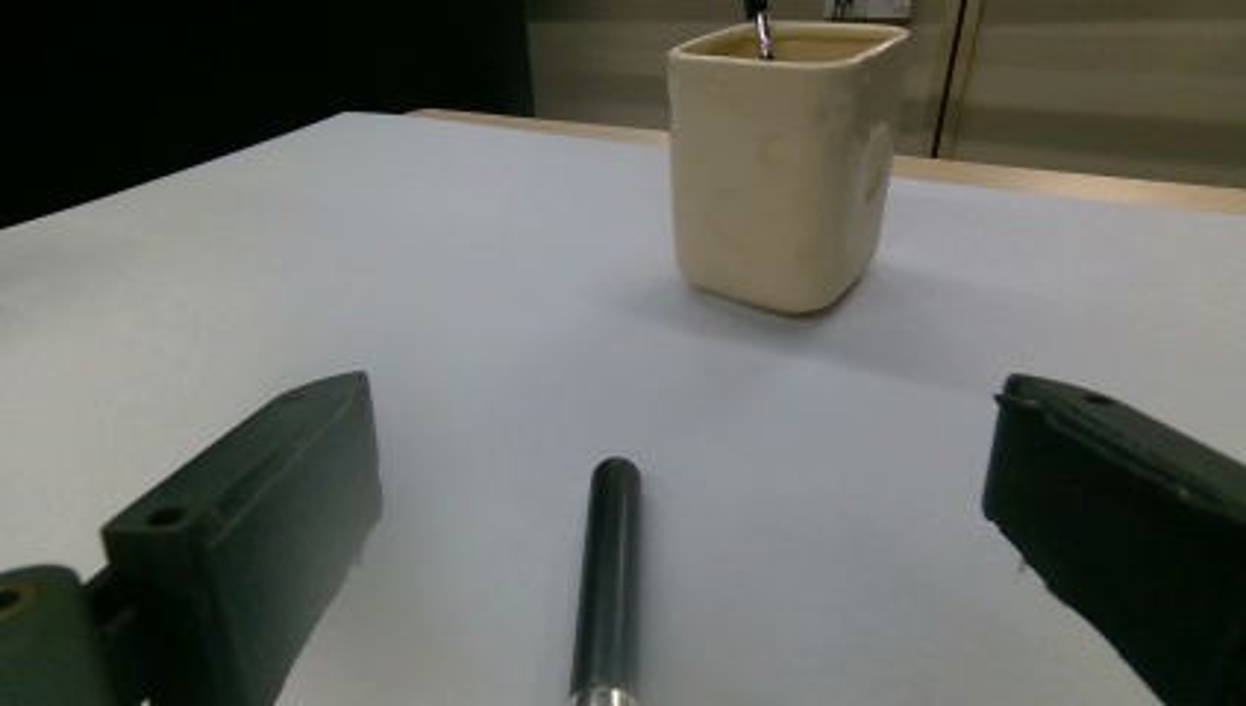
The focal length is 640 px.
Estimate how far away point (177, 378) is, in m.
0.29
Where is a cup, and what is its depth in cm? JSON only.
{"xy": [780, 163], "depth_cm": 24.6}
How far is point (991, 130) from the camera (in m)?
1.30
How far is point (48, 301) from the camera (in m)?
0.37
